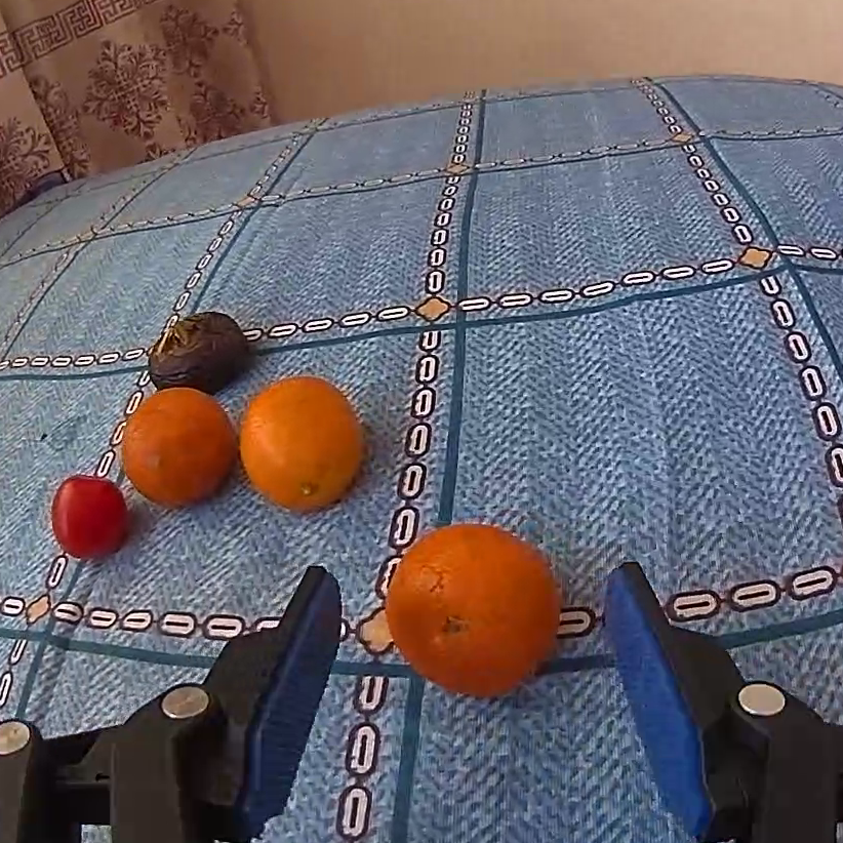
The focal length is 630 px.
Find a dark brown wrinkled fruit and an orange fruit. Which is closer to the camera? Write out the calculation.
Dark brown wrinkled fruit: at (202, 354), depth ≈ 22.3 cm
Orange fruit: at (470, 608), depth ≈ 12.4 cm
Compare the depths: 12.4 < 22.3
Closer: orange fruit
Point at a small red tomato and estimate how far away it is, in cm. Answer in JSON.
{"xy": [88, 507], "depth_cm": 17.5}
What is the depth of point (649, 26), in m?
0.853
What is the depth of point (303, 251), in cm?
28.8
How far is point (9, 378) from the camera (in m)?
0.261
